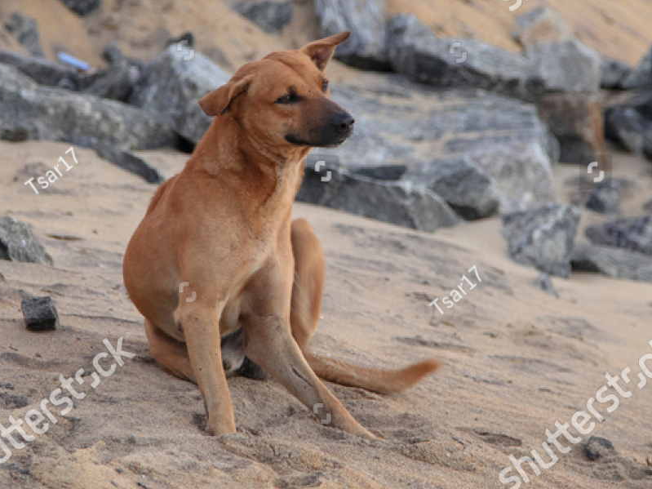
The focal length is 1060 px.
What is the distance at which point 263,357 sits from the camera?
441 cm

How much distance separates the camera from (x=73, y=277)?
5756 millimetres

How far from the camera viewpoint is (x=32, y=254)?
228 inches

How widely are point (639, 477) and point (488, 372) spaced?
51.2 inches

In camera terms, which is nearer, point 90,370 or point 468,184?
point 90,370

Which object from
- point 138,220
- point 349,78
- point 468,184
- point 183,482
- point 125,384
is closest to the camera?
point 183,482

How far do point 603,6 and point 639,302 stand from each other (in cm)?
1023

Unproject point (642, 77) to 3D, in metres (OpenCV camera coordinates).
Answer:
(4.26, -2.25, 14.19)

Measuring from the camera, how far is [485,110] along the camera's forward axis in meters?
11.2

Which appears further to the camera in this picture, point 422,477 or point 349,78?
point 349,78

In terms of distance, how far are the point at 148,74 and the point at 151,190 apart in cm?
235

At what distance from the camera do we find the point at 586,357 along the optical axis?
239 inches

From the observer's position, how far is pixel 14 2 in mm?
11610

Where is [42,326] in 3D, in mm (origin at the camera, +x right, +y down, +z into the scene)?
(-1250, 359, 4667)

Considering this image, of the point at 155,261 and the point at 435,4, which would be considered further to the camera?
the point at 435,4

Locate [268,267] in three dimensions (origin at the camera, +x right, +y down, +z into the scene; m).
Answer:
(-0.24, 0.09, 4.36)

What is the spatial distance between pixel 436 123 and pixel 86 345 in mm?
6779

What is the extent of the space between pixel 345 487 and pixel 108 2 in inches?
381

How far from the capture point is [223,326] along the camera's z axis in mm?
4517

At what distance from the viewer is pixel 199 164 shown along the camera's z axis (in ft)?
14.4

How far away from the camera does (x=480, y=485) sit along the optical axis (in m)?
3.77

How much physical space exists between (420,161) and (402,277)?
2.99 metres

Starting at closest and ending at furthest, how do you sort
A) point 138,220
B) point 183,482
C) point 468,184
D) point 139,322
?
point 183,482 < point 139,322 < point 138,220 < point 468,184
